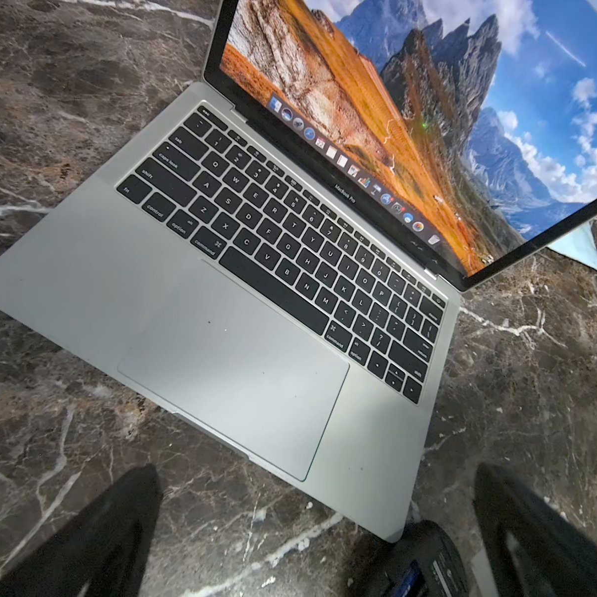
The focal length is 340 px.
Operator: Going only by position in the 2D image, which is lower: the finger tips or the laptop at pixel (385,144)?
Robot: The finger tips are lower in the 2D image.
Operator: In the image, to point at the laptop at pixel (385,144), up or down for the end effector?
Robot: Go up to aim at the laptop at pixel (385,144).
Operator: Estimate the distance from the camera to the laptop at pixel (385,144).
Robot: About 26.4cm from the camera.
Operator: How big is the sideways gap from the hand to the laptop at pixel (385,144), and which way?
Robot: I'd say 5.5cm to the right.
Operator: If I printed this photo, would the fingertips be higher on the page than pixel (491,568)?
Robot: Yes.
